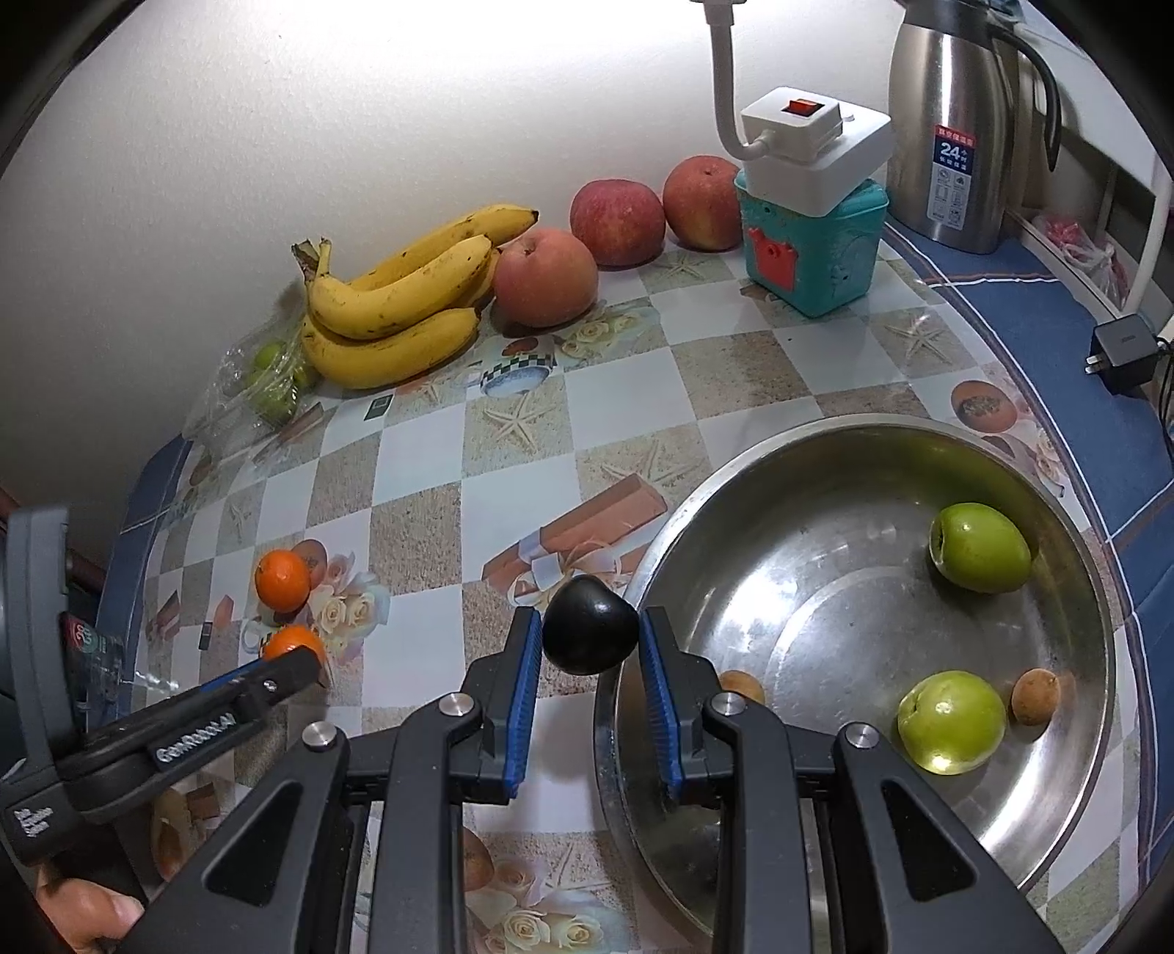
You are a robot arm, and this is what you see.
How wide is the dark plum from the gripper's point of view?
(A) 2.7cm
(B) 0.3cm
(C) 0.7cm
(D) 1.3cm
A

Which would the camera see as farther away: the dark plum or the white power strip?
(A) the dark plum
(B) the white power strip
B

